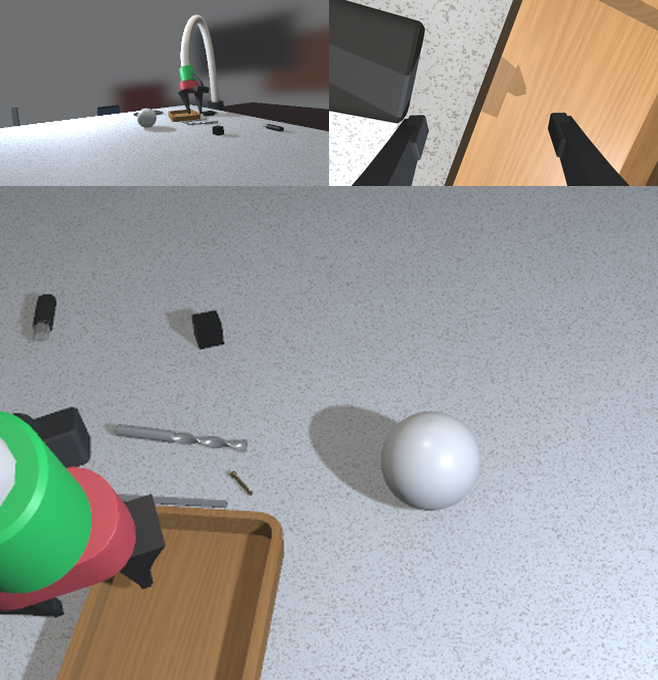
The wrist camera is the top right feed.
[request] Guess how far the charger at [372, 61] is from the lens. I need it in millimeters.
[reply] About 74 mm from the camera.
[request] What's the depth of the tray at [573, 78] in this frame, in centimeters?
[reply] About 10.2 cm from the camera.
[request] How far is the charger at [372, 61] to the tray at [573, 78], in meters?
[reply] 0.082 m or so.
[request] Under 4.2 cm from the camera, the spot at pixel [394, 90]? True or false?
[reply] False.
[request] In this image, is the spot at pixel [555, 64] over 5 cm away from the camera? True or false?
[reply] True.
